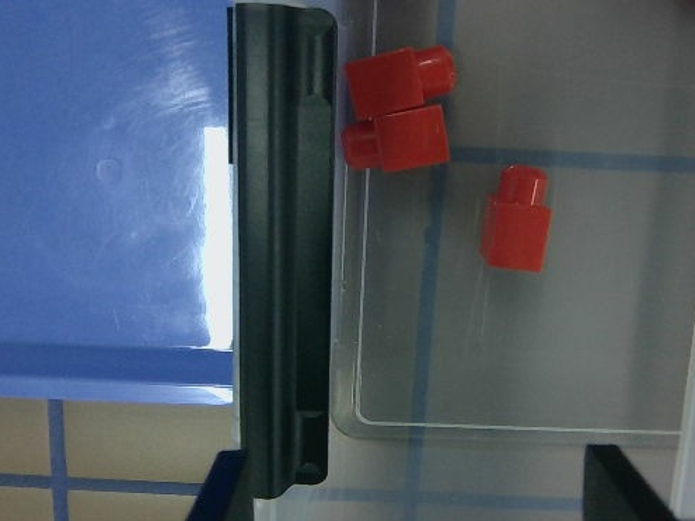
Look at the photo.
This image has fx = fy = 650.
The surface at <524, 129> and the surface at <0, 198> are 309 mm apart.
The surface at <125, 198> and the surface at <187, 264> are 53 mm apart.
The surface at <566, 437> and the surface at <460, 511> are 86 mm apart.
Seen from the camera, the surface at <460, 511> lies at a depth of 433 mm.
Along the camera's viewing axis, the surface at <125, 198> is 385 mm out.
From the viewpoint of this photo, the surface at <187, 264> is 394 mm away.
